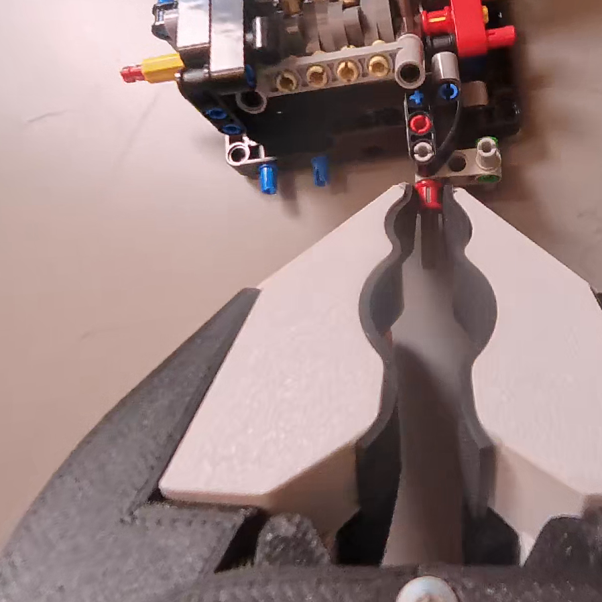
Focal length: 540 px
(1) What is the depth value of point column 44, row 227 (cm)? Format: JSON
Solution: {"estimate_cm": 19.5}
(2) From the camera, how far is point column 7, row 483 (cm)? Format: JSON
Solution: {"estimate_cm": 18.6}
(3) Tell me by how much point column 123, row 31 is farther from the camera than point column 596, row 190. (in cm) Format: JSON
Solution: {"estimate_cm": 5.7}
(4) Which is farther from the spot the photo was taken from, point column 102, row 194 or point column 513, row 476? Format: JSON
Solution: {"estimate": "point column 102, row 194"}
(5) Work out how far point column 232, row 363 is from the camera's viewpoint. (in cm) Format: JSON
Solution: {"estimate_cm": 8.8}
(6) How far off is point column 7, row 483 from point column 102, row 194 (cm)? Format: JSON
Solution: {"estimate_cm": 8.8}
